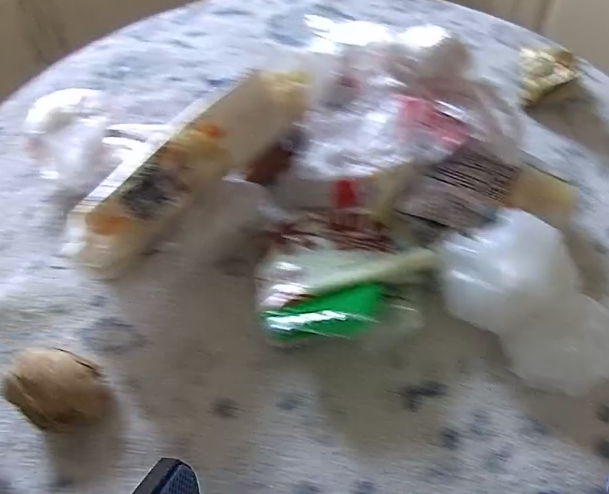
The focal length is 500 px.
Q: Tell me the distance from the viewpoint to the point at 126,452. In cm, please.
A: Looks like 16.6 centimetres.
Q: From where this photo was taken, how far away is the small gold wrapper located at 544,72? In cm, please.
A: It's about 27.3 centimetres away.
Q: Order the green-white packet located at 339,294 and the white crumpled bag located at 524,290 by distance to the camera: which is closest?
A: The nearer one is the white crumpled bag.
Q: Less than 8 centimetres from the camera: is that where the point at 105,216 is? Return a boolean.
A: False
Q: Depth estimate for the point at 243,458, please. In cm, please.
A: Around 16.2 centimetres.
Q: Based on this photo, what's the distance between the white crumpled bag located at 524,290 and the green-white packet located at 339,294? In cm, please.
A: Approximately 6.4 centimetres.
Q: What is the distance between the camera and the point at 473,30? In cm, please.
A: It's 35.1 centimetres away.
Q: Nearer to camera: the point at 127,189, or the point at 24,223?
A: The closer one is the point at 127,189.
